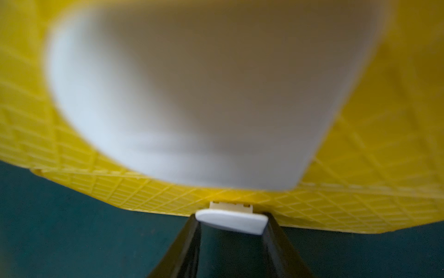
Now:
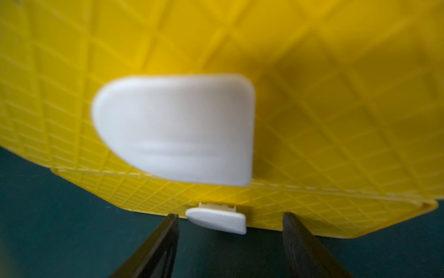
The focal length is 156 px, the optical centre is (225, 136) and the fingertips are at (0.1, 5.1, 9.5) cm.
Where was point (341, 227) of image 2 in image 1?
[370, 224]
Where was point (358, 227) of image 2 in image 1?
[390, 224]
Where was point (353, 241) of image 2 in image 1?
[377, 236]
